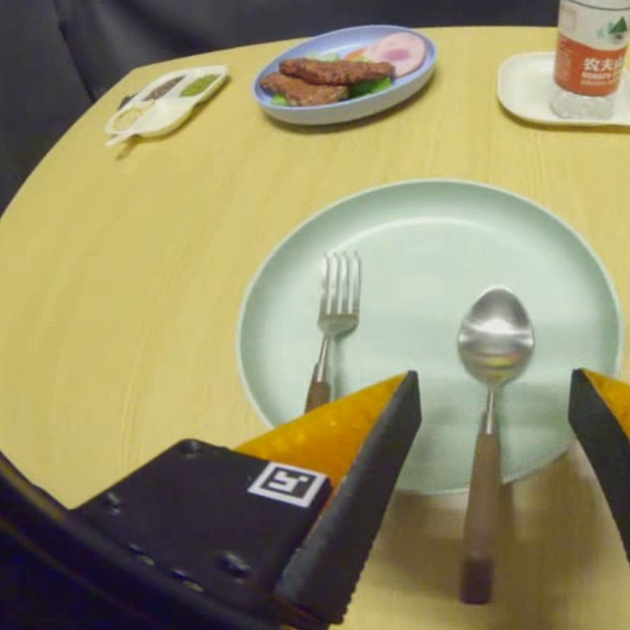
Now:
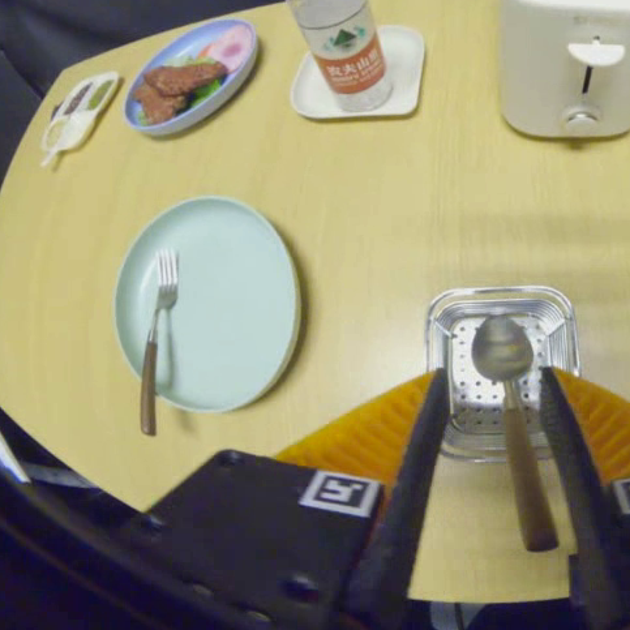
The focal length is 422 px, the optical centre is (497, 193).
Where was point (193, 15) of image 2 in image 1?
[314, 30]
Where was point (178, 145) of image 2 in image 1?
[333, 138]
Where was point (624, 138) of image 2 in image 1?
out of view
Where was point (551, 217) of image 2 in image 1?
out of view
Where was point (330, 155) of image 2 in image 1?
[569, 159]
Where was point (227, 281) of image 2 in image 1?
[464, 290]
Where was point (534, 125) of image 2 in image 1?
out of view
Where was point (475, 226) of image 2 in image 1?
out of view
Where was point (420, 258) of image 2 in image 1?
out of view
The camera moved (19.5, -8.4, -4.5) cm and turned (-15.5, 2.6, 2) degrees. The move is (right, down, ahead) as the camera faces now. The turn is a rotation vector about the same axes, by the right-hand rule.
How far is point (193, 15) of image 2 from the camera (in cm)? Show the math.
Same point in image 1: (314, 30)
Lens distortion: too large to triangulate
Estimated depth ≈ 55.8 cm
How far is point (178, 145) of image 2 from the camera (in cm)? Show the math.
Same point in image 1: (333, 138)
Lens distortion: too large to triangulate
Estimated depth ≈ 37.6 cm
